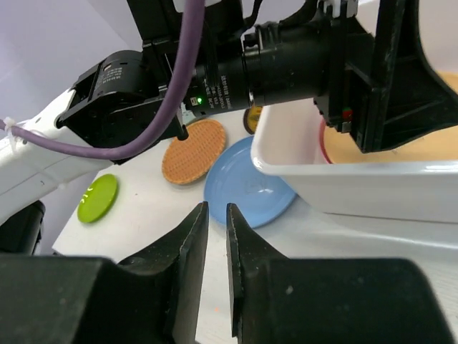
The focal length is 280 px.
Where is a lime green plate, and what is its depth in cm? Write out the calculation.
Location: (99, 197)
Edges: (82, 221), (114, 176)
Size in the image = √((114 − 82)² + (221 − 176)²) = 55 px
Real size ≈ 15.0 cm
Distance = focal length × real size ÷ size in the image = 280 × 15.0 ÷ 55 = 76.4 cm
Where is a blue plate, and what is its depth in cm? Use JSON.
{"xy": [261, 196], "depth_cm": 50.2}
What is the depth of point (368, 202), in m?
0.325
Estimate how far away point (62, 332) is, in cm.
2.9
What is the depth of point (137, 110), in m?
0.195
